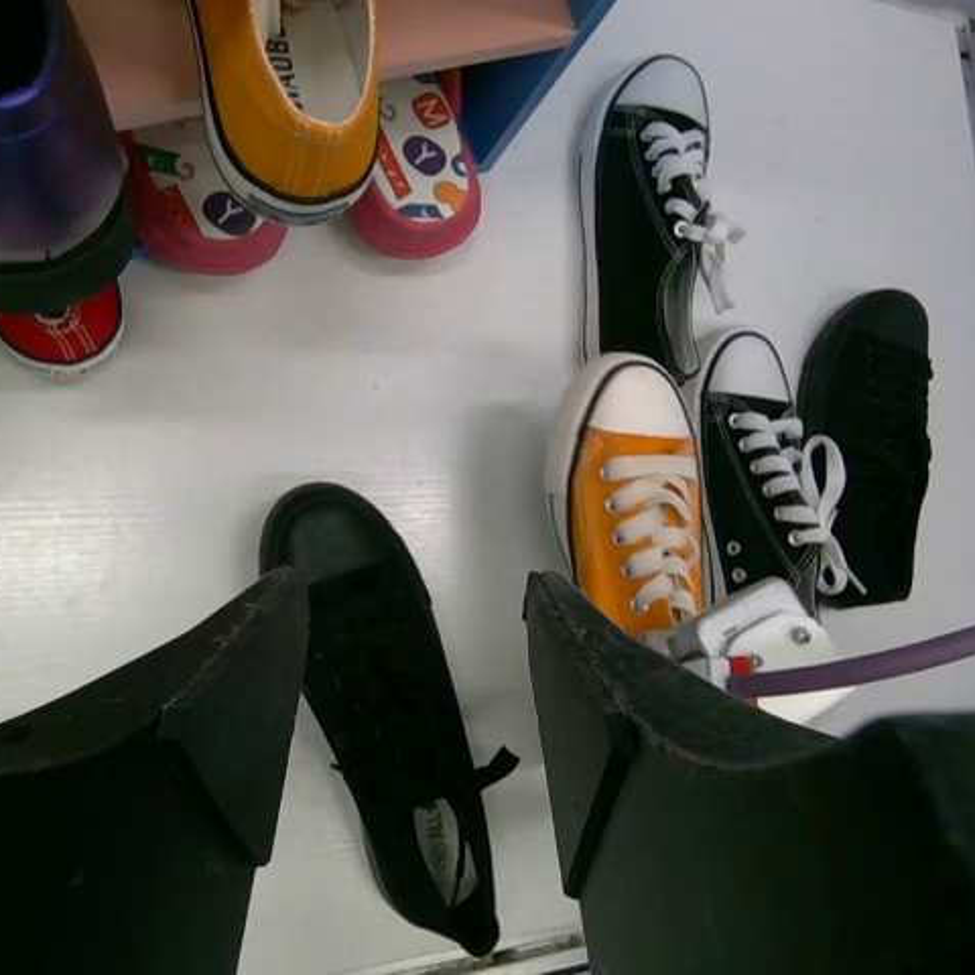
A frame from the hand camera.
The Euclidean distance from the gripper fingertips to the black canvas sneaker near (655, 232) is 414 mm.
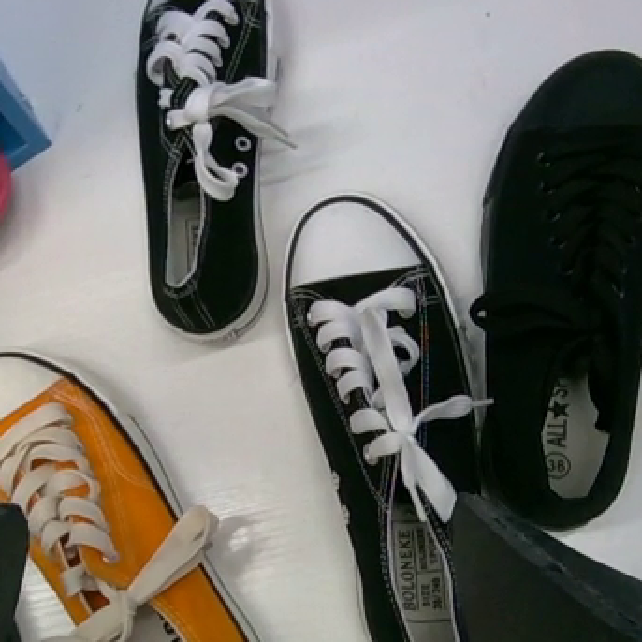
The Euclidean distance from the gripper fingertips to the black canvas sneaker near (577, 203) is 284 mm.
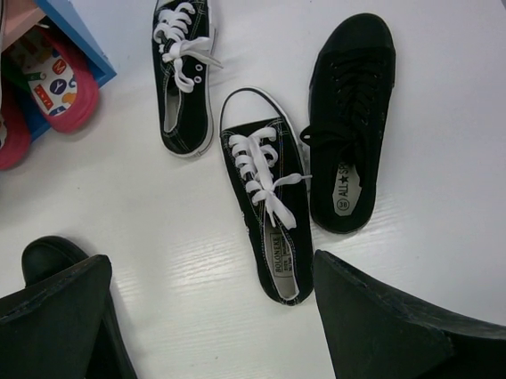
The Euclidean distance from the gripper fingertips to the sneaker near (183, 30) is 366 mm.
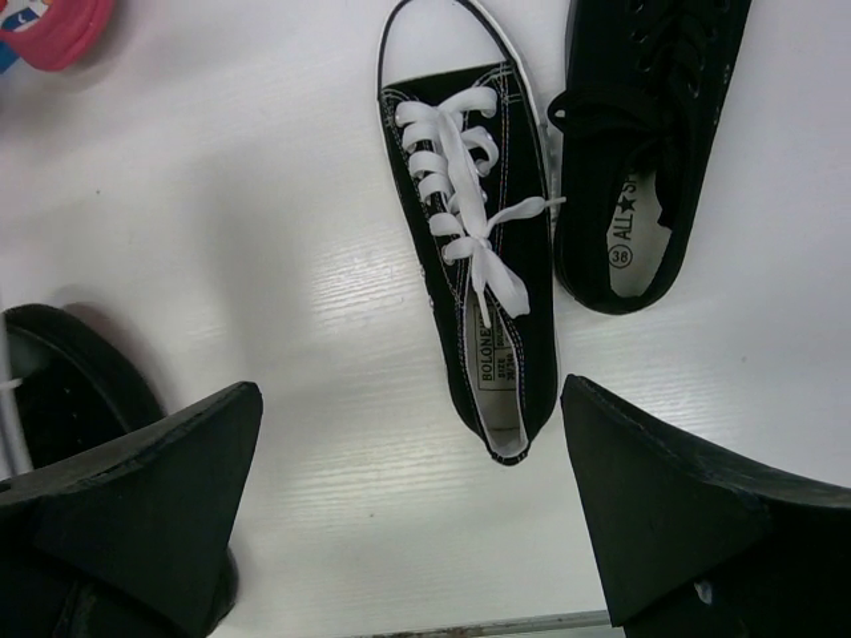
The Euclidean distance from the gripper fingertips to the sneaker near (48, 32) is 335 mm.
